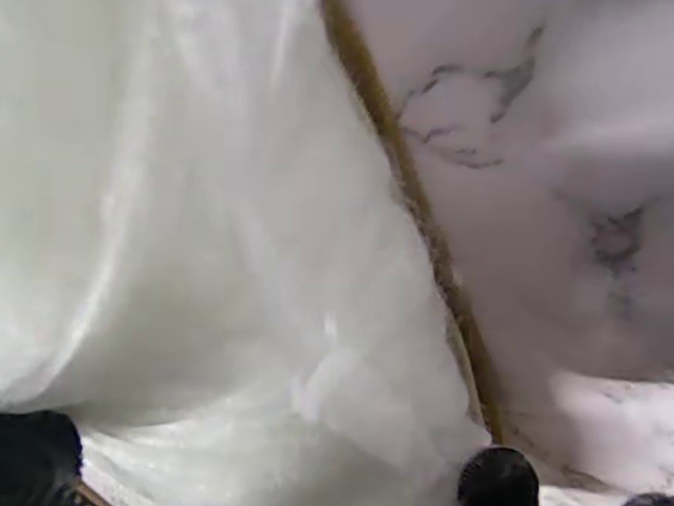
[INFO] the point at (546, 422) distance to camera: 20.1 centimeters
[INFO] depth at the point at (578, 109): 12.0 centimeters
[INFO] the point at (613, 126) vs the point at (559, 495) closest: The point at (613, 126)
